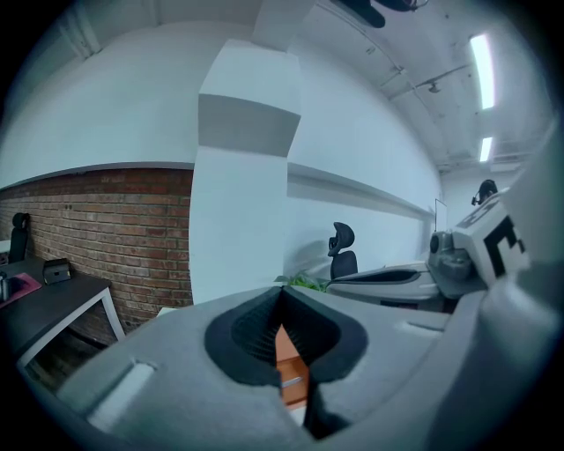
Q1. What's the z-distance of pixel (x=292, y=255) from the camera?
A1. Approx. 0.846 meters

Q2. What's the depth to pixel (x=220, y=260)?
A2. Approx. 0.522 meters

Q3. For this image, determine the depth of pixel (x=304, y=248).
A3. Approx. 0.876 meters

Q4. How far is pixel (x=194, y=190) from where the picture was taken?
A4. Approx. 0.479 meters

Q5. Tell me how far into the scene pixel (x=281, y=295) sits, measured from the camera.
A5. Approx. 0.100 meters

